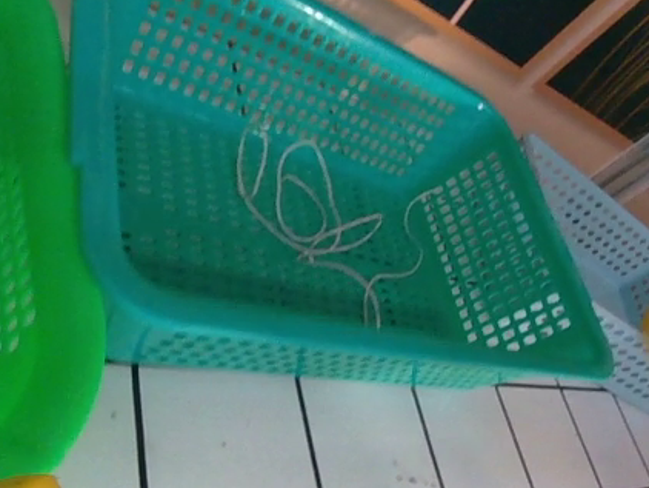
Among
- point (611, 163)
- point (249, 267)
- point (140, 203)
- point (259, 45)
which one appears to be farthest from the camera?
point (611, 163)

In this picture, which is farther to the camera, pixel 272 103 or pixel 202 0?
pixel 272 103

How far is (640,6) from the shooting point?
582 millimetres

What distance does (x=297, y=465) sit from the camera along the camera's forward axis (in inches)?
12.93

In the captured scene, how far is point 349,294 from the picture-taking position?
431mm

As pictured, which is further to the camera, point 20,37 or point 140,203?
point 140,203

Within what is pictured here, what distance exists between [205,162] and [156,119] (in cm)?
4.2

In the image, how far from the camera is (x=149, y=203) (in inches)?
14.49

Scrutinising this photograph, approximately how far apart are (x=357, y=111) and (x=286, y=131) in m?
0.058

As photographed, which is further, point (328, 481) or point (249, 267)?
point (249, 267)

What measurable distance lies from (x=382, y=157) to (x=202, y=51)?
0.584 ft

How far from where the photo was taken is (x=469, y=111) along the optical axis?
0.508m

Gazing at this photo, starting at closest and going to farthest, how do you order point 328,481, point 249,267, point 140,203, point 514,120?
point 328,481 < point 140,203 < point 249,267 < point 514,120

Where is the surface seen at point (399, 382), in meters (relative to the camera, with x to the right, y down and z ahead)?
(0.050, 0.093, 0.401)

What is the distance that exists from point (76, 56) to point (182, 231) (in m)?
0.139

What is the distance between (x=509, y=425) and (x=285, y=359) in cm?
24.4

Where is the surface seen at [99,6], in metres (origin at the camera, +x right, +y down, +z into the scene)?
(-0.097, -0.102, 0.273)

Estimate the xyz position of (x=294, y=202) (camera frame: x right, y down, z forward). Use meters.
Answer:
(-0.022, -0.030, 0.453)

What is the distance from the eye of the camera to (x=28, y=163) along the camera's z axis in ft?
0.749

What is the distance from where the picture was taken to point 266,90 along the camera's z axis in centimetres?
44.3

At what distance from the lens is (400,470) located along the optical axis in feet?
1.219

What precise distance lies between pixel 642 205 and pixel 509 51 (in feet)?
1.092

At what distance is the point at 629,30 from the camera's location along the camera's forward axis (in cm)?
60.3
